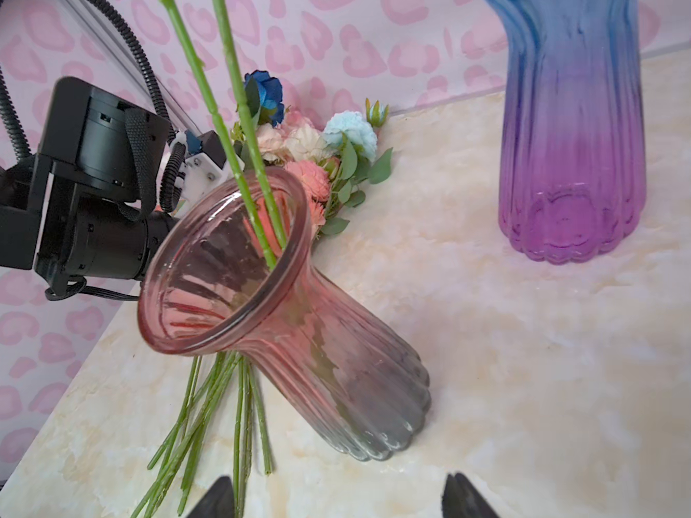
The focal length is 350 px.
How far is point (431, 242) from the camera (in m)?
0.384
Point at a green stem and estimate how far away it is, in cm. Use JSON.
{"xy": [258, 230], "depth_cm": 18.5}
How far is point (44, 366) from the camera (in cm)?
64.2
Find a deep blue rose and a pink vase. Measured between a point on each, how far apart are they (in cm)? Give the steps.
Deep blue rose: at (269, 85), depth ~ 49.3 cm
Pink vase: at (348, 373), depth ~ 21.6 cm
Offset in the image plane ~ 33.9 cm
Depth offset = 49.3 - 21.6 = 27.7 cm
Total distance = sqrt(offset in the image plane**2 + depth offset**2) = sqrt(33.9**2 + 27.7**2) = 43.8 cm
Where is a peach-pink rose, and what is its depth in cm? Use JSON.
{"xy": [321, 180], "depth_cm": 45.1}
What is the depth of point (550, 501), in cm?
22.8
